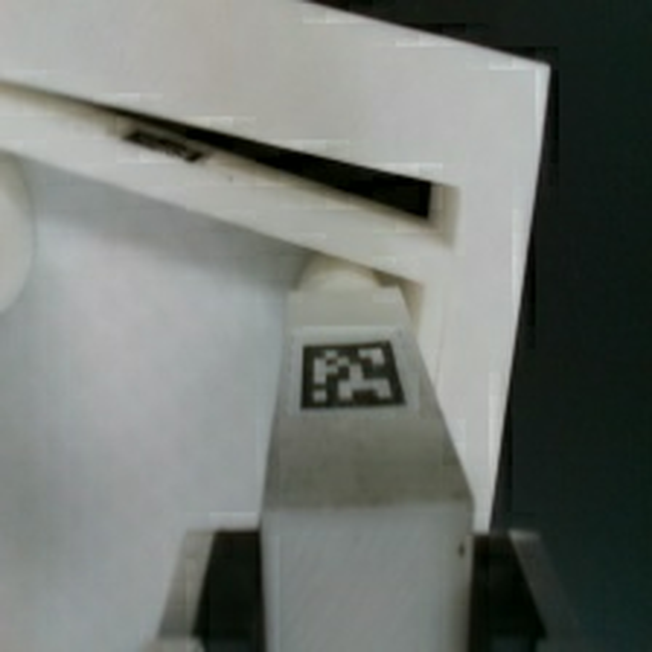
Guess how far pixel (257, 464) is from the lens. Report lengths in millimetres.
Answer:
Pixel (257, 464) sits about 162 millimetres away.
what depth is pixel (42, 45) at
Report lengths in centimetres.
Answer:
Somewhere near 11.1 centimetres.
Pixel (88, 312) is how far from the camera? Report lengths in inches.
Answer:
Maybe 6.0 inches.
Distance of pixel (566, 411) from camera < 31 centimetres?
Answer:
yes
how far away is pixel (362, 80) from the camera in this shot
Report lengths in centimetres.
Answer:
That's 11.7 centimetres.
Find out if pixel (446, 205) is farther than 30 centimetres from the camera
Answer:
no
